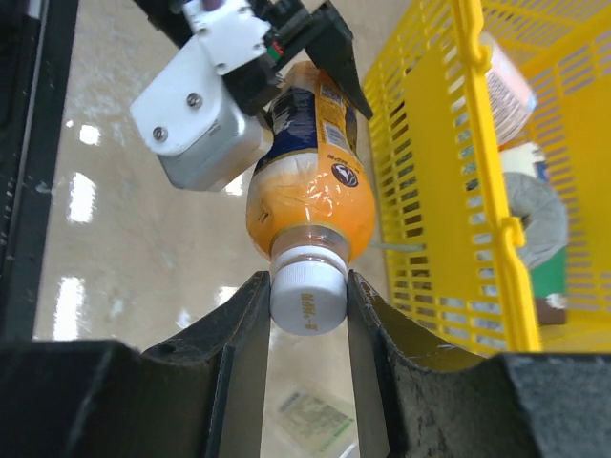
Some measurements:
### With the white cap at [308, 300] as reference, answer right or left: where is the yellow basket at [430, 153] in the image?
right

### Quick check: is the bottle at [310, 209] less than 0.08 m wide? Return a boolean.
True

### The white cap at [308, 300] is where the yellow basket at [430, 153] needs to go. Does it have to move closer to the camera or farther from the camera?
closer

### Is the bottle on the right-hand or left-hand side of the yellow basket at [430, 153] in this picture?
left

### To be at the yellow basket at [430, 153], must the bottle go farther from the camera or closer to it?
farther

